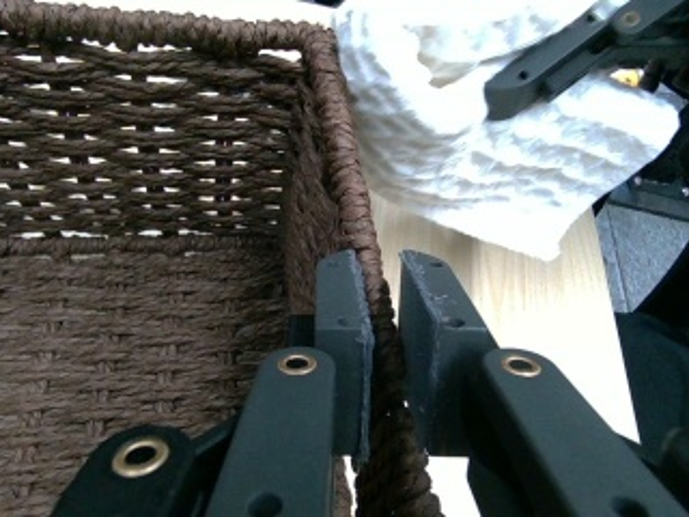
Of the spot at (619, 154) and the spot at (616, 26), the more remote from the camera is the spot at (619, 154).
The distance of the spot at (248, 136) from the spot at (619, 154) is about 13.9 cm.
The range from the camera to the spot at (248, 136) is 18.1 cm.
Of the spot at (280, 274) and the spot at (63, 37), the camera is closer to the spot at (63, 37).
The distance of the spot at (616, 26) from the spot at (326, 345) is about 13.8 cm.
The camera is separated from the spot at (326, 345) by 7.3 cm.
